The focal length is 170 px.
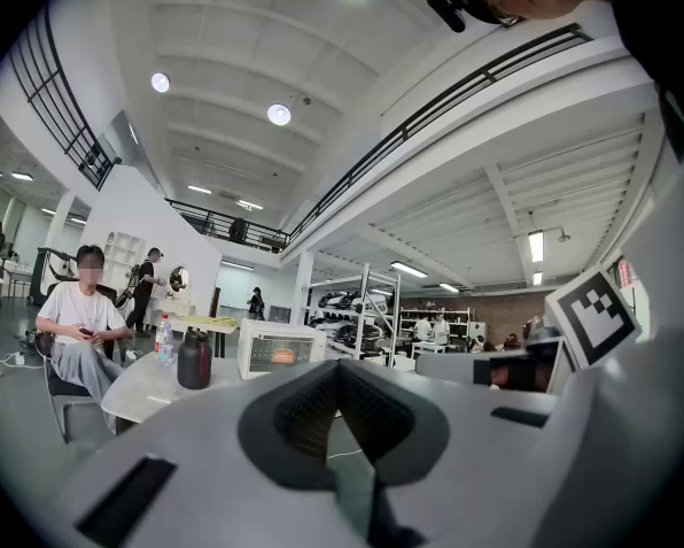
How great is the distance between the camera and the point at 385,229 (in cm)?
290.0

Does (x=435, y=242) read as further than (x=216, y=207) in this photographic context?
No

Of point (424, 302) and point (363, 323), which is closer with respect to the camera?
point (363, 323)

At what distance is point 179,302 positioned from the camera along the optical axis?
2556 mm

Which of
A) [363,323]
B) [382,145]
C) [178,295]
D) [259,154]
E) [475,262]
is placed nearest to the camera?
[363,323]

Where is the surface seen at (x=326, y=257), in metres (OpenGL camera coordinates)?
(-0.398, 0.416, -4.404)

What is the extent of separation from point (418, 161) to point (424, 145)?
0.160m

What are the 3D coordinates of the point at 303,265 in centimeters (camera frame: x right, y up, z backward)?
(-82.3, 17.4, -362.8)

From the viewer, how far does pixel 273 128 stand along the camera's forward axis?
3.473 meters

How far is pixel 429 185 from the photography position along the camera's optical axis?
57.81 inches

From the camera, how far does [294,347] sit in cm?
82.1

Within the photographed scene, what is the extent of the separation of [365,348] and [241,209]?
6238 mm

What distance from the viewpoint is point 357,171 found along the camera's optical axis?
2779 millimetres

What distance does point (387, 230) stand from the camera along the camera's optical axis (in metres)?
2.911

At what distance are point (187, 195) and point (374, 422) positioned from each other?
281.20 inches

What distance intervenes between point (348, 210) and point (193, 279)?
132.08 inches

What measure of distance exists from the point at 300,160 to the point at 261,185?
183.7 centimetres

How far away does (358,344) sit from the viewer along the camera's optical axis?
1.699 meters

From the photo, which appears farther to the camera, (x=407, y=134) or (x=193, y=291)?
(x=193, y=291)

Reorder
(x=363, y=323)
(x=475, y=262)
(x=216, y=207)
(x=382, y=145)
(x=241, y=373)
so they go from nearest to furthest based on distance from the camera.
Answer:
(x=241, y=373), (x=363, y=323), (x=382, y=145), (x=475, y=262), (x=216, y=207)

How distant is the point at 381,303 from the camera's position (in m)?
1.983

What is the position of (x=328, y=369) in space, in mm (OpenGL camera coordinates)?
(-7, -57, -94)

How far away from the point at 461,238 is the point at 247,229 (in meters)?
5.742
